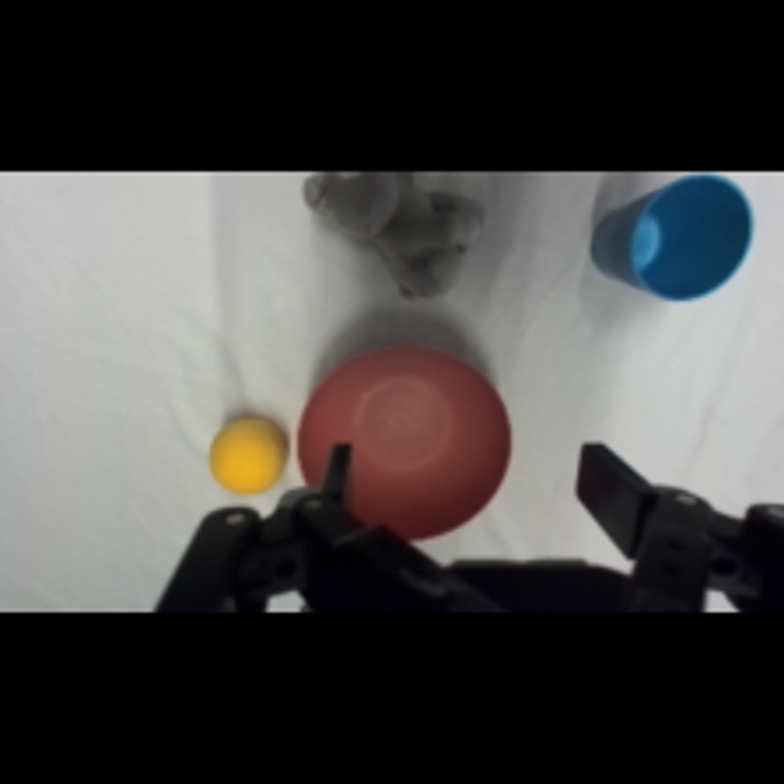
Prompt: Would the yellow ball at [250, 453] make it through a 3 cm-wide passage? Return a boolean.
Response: false

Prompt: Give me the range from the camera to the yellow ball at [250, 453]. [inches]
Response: 14.3 in

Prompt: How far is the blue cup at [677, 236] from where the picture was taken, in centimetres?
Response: 33.5 cm

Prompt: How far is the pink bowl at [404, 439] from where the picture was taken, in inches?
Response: 16.1 in

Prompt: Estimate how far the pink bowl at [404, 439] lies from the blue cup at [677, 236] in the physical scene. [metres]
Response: 0.283 m

